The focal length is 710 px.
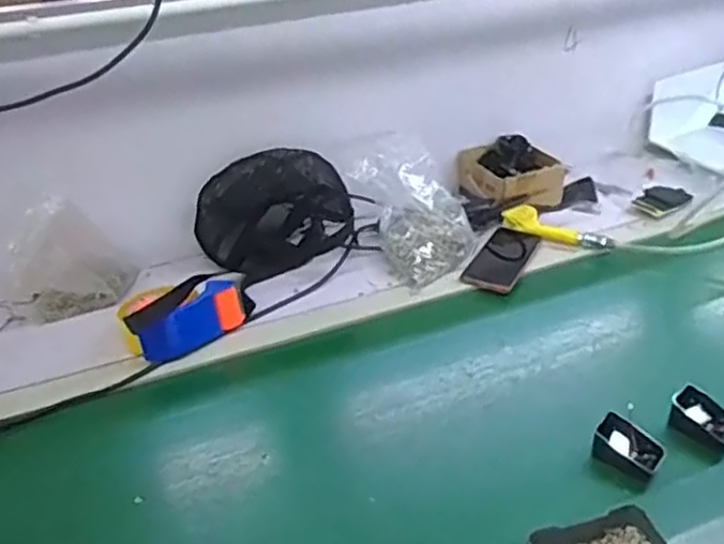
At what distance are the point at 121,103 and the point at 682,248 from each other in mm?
919

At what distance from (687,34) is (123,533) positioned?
1268 mm

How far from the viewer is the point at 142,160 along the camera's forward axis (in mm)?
1277

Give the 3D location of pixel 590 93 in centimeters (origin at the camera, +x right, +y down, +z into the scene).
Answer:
(43.6, -34.0, 136.2)

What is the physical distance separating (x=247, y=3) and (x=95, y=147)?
345 mm

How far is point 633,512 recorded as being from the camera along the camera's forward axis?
25.01 inches

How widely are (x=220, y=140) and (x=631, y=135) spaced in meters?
0.797

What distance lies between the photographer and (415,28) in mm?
1329

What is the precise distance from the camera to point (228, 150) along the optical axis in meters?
1.379

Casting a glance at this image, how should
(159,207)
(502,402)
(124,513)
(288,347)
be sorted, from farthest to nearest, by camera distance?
(159,207)
(288,347)
(502,402)
(124,513)

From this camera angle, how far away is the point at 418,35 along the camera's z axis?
133.8cm

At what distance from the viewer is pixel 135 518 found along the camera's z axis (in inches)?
27.85

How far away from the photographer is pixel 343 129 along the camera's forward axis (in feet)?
4.839

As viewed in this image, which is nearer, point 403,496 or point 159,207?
point 403,496

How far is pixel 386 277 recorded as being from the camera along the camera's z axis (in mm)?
1075

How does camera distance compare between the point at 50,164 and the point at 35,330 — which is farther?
the point at 50,164

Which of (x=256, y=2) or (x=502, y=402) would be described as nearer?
(x=502, y=402)

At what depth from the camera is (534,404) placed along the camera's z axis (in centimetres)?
82.0

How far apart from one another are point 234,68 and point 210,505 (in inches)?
31.79

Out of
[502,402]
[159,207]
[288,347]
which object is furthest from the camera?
[159,207]

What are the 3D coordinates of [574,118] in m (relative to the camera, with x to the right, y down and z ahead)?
(0.412, -0.297, 1.382)

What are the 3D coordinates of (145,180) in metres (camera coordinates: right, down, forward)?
(-0.397, -0.168, 1.307)

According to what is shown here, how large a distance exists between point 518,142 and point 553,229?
0.233m
